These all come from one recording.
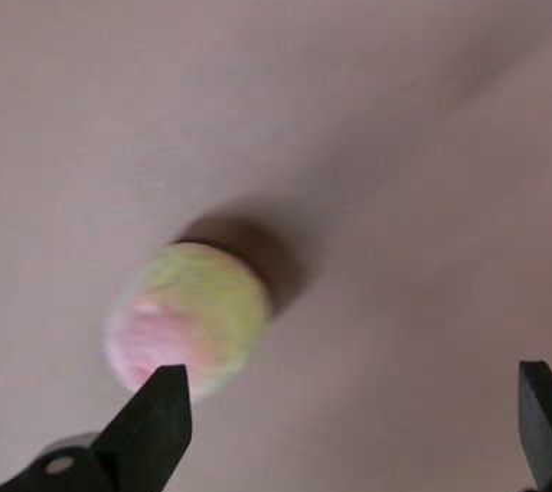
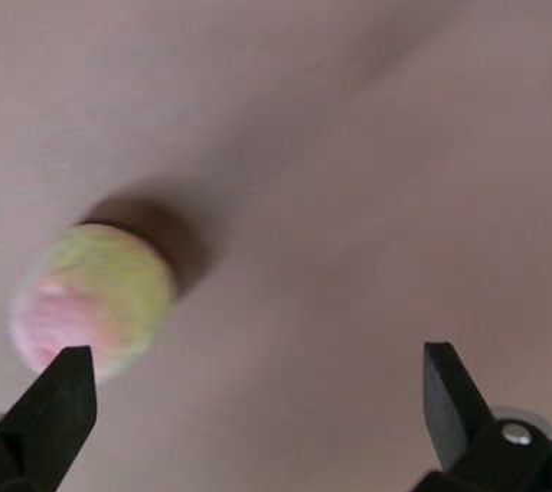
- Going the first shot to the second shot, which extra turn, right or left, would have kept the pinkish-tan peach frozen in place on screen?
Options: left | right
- left
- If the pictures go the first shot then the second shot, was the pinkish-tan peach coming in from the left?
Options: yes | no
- no
